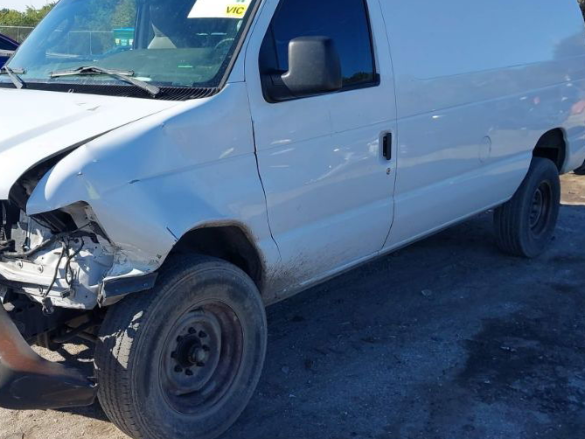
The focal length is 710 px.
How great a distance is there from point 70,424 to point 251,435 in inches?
35.8

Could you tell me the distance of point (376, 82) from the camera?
13.4ft

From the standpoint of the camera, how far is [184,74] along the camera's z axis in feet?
11.0

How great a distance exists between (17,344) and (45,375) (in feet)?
0.54

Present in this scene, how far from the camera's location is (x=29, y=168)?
2.58 m

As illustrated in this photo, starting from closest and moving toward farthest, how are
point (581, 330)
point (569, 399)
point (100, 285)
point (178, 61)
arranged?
1. point (100, 285)
2. point (178, 61)
3. point (569, 399)
4. point (581, 330)

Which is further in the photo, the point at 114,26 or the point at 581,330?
the point at 581,330

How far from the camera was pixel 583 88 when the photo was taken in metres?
6.53

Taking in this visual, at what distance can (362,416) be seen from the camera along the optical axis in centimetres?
379

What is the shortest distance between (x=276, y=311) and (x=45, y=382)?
252cm

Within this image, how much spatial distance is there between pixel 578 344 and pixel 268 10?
2958 millimetres

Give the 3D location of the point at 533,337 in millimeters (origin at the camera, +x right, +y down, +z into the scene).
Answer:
(1555, 760, 4830)

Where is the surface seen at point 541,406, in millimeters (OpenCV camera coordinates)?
(1316, 985, 3990)

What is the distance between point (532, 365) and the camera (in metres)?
4.44

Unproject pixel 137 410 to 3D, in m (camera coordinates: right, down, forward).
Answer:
(-0.65, 0.79, 2.98)

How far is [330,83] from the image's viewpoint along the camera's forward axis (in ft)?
11.3

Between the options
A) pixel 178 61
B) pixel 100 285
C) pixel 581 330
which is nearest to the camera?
pixel 100 285

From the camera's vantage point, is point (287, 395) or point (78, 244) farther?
point (287, 395)

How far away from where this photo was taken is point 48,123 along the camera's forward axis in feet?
9.54

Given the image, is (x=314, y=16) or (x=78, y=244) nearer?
(x=78, y=244)

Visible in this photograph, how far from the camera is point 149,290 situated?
2.96 m

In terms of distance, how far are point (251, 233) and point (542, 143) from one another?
3715 millimetres

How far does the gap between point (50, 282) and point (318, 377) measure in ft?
6.18
